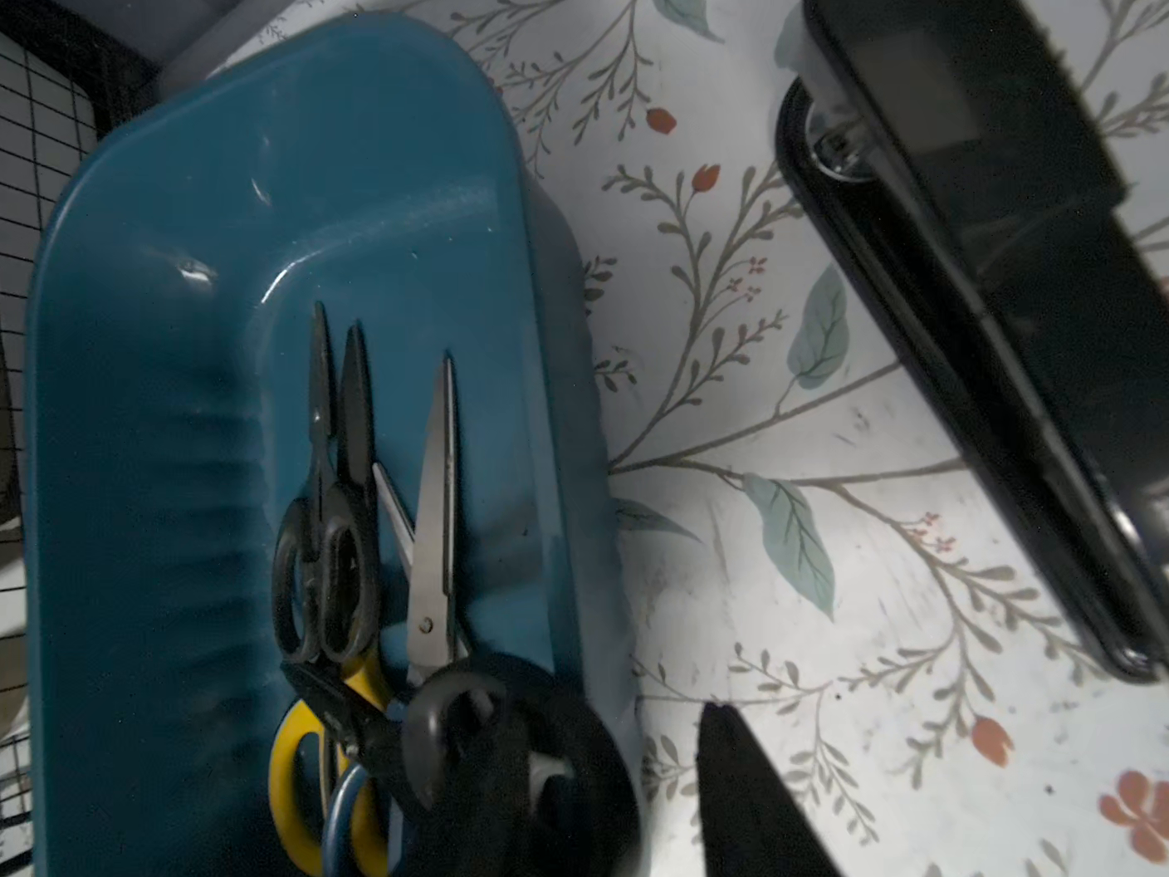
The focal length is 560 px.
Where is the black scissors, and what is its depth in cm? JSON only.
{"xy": [325, 551], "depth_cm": 18.5}
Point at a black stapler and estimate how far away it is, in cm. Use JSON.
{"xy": [951, 173], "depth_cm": 9.4}
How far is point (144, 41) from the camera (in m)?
0.268
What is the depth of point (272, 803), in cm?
18.7
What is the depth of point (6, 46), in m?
0.226
